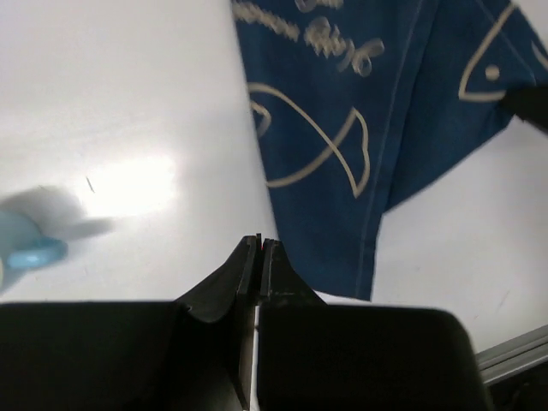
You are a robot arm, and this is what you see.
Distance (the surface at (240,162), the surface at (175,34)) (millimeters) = 147
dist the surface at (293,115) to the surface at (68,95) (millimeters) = 231
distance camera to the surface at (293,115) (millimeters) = 374
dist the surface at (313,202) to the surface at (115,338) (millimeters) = 366
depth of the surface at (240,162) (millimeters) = 379
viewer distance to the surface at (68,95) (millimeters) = 333
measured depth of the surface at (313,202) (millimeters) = 393
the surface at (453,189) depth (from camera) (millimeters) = 449
